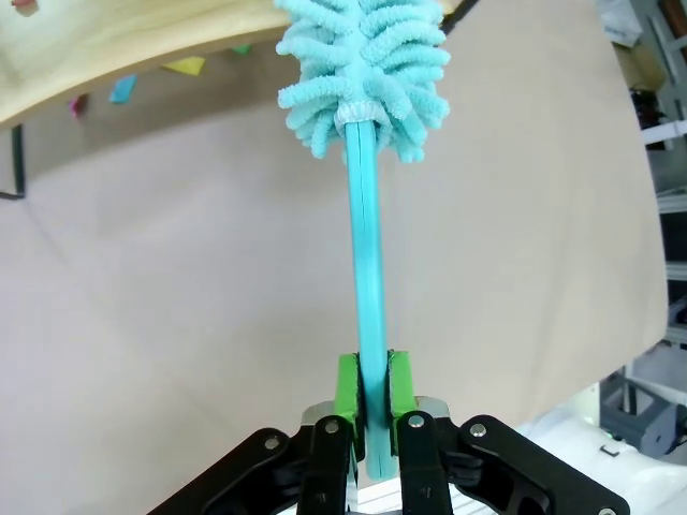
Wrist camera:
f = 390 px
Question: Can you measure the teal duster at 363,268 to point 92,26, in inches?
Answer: Around 8.6in, point to point.

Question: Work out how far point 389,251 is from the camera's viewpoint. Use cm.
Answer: Point 389,251 sits about 37.7cm away.

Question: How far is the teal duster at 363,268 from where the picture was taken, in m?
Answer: Around 0.132m.

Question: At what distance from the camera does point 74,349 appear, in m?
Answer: 0.317m.

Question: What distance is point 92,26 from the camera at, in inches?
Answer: 6.5in, roughly.

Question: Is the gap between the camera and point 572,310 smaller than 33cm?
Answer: No

